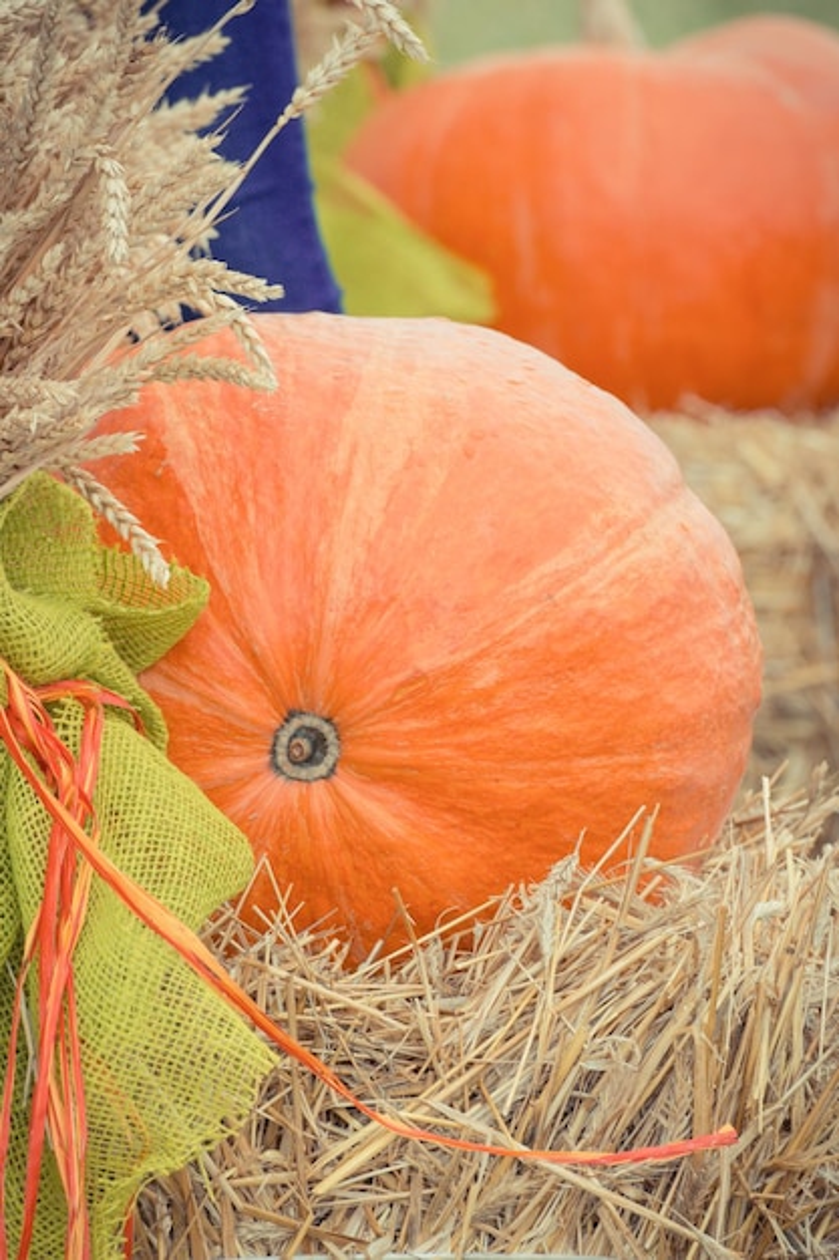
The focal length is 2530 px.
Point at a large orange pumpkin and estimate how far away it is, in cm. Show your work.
Location: (437, 616)
Edges: (153, 387), (703, 846)
Size in the image = √((703 - 153)² + (846 - 387)²) = 716 px
Physical size ≈ 45.0 cm
Distance from the camera = focal length × physical size / size in the image = 2530 × 45.0 / 716 = 159.0 cm
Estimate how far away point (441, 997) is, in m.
1.521
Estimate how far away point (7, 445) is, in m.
1.421
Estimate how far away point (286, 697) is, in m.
1.570
